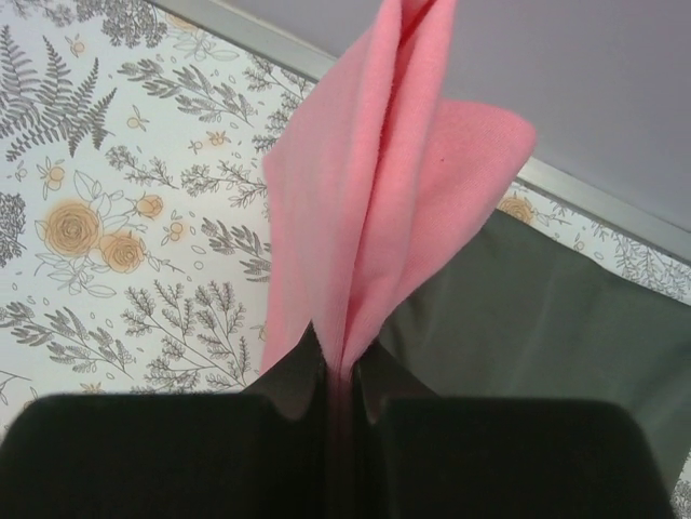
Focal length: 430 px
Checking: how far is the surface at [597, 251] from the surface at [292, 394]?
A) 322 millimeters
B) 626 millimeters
A) 322 millimeters

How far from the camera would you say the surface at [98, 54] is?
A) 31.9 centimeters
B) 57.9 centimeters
A) 31.9 centimeters

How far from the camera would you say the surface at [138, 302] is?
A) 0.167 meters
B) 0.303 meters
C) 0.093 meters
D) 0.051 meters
B) 0.303 meters

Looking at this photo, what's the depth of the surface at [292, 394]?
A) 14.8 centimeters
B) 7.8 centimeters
B) 7.8 centimeters

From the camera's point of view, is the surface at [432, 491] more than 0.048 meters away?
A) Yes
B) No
B) No

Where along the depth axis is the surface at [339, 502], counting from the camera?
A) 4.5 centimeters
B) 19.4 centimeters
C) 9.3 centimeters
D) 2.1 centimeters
C) 9.3 centimeters

